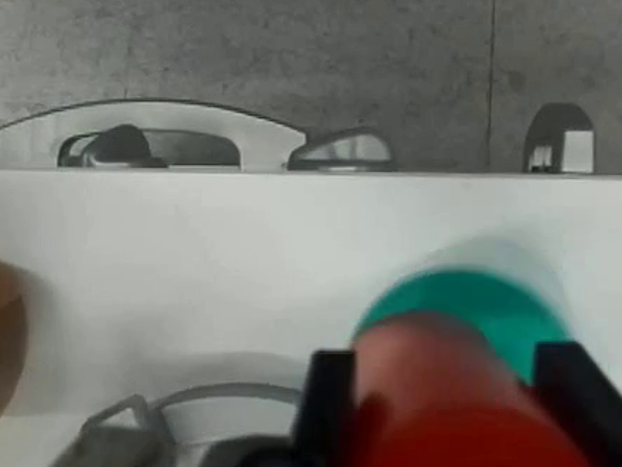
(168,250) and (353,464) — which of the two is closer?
(353,464)

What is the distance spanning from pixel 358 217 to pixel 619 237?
0.07 m

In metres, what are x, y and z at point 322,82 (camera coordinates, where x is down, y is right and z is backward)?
(-0.106, 0.007, -0.742)

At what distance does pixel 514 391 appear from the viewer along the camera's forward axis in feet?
0.48

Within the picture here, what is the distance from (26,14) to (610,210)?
580 mm

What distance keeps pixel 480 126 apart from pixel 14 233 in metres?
0.49

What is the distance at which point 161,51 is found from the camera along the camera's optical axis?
752 millimetres

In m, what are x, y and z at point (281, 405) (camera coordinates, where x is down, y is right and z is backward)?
(0.047, -0.008, -0.280)

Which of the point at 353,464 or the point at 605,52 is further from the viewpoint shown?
the point at 605,52

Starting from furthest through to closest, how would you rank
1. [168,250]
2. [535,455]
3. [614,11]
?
[614,11]
[168,250]
[535,455]

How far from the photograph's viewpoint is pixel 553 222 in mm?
280

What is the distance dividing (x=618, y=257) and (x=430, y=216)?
0.166 ft

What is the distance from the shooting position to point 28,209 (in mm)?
293

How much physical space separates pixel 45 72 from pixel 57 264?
0.50 m

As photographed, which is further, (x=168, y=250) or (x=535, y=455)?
(x=168, y=250)

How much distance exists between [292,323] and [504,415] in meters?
0.16

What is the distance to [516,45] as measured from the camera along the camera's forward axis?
0.73 meters

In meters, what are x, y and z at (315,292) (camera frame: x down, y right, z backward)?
(0.017, 0.001, -0.286)

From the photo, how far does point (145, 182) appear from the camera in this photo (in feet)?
0.95

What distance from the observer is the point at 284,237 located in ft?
0.94

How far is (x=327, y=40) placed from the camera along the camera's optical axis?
0.74m

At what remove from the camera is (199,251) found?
0.947 ft

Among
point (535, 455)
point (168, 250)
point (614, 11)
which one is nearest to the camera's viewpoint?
point (535, 455)
